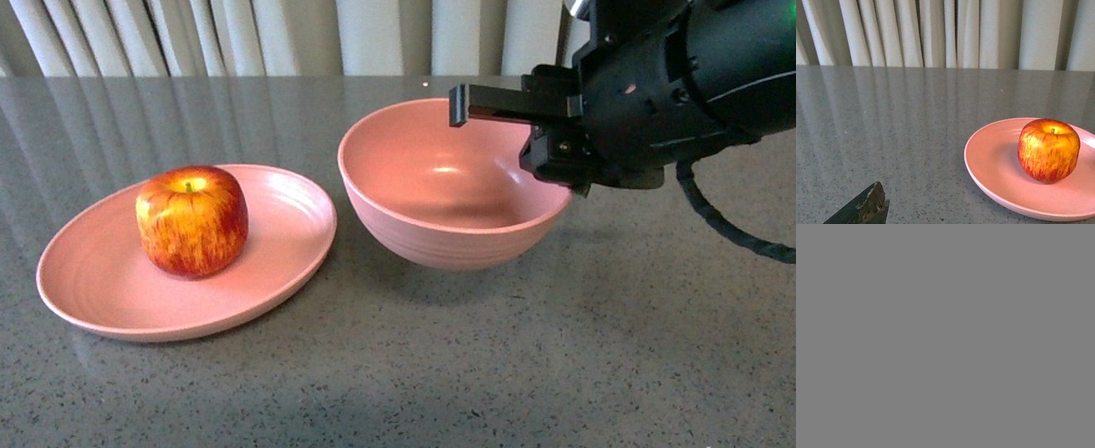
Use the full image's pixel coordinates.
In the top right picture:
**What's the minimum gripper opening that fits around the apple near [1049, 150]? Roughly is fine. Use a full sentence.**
The width of the apple near [1049, 150] is 0.07 metres.

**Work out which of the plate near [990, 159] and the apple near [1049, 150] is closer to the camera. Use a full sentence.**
The nearer to the camera, of the plate near [990, 159] and the apple near [1049, 150], is the apple.

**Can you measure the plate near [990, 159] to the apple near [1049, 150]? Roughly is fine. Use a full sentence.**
Measured in 3D, the distance from the plate near [990, 159] to the apple near [1049, 150] is 0.09 metres.

